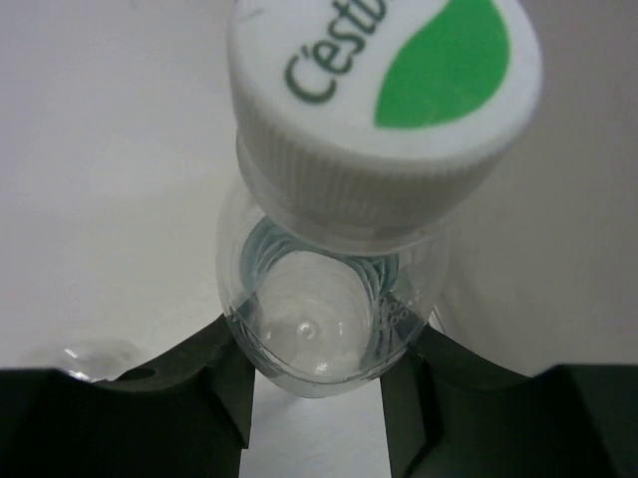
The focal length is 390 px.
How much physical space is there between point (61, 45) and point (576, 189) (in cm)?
46.9

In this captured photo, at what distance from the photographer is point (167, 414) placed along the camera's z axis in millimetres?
57

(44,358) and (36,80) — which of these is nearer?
(44,358)

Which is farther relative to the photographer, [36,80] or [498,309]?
[36,80]

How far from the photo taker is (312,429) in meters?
0.291

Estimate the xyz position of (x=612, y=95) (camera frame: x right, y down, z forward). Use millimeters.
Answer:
(145, -75, 196)

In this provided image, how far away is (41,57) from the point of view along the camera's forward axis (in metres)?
0.375

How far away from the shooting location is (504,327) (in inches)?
12.33

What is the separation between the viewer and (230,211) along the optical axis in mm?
347

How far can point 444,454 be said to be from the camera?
6.7cm

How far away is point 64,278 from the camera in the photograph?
11.74 inches

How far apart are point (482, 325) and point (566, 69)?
0.207 m

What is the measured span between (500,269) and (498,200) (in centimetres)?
5.5

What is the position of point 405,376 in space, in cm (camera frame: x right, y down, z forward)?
(1.9, 3.2, 9.5)

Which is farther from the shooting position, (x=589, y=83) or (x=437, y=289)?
(x=437, y=289)

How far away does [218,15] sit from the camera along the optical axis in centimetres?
44.6

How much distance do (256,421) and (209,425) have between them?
229 millimetres
